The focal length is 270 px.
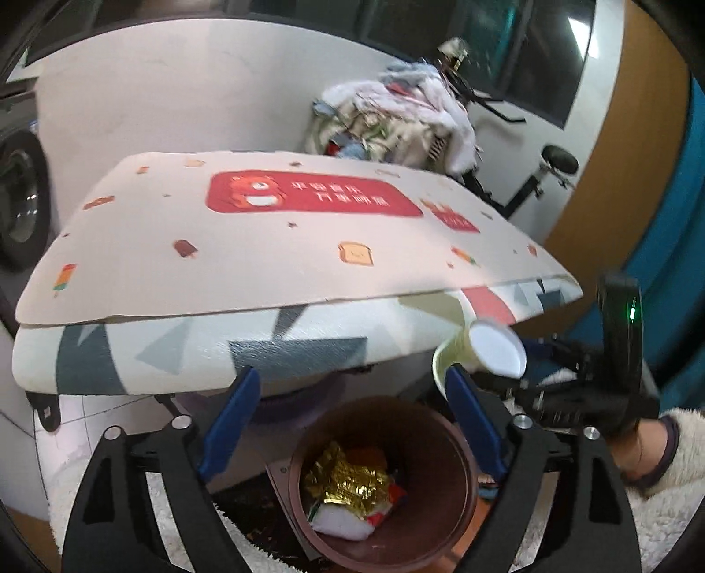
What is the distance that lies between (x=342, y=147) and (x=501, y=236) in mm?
810

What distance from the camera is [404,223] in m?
0.432

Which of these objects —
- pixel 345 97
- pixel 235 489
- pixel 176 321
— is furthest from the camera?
pixel 345 97

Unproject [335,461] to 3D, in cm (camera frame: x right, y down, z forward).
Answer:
(-2.6, 28.2, 39.1)

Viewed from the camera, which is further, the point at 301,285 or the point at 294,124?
the point at 294,124

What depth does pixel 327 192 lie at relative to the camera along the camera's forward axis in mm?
456

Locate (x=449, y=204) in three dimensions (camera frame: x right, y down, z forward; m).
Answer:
(0.232, -0.207, 0.583)

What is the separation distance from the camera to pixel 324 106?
3.513 ft

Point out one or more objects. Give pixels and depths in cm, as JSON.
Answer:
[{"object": "exercise bike", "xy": [528, 185], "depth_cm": 102.3}, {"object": "printed cardboard sheet", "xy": [264, 246], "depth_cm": 29.6}, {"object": "bin", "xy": [458, 485], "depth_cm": 30.8}, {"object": "folding table", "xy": [176, 352], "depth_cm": 17.9}, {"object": "cup", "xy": [480, 352], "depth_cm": 20.7}]

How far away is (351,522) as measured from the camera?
1.156 ft

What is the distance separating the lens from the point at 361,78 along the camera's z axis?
1.122 meters

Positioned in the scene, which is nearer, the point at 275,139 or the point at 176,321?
the point at 176,321

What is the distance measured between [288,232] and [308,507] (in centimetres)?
44.7

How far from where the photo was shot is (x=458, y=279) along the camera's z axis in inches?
13.66

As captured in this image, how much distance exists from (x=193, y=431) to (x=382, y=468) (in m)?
0.448

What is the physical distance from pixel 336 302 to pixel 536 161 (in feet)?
5.129

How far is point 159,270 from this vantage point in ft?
0.746

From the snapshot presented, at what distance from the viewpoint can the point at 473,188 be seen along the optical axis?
44.03 inches
